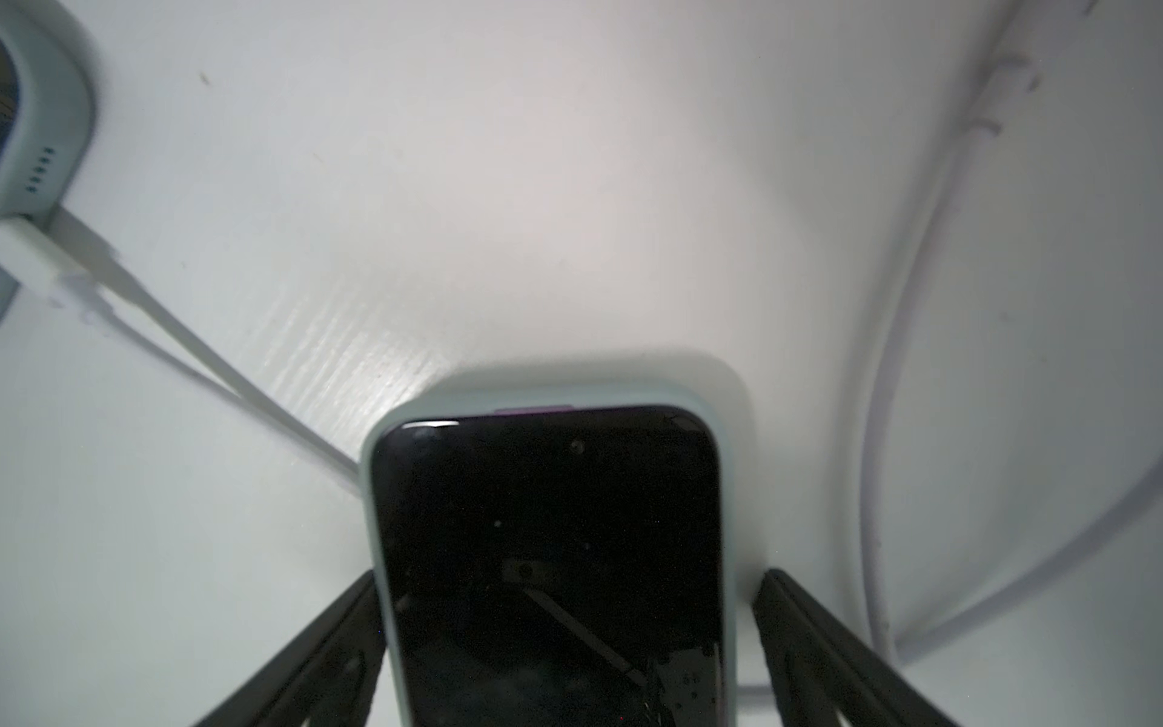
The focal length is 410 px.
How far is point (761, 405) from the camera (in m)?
0.091
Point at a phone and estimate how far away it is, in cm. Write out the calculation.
Position in the image: (547, 526)
Opposite edges: (375, 571), (728, 553)
Size in the image = sqrt((728 - 375)^2 + (571 - 553)^2) = 353 px
Actual size ≈ 7.4 cm
Depth = focal length * actual size / size in the image = 410 * 7.4 / 353 = 8.6 cm
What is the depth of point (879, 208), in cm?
8.3
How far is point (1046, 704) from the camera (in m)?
0.098
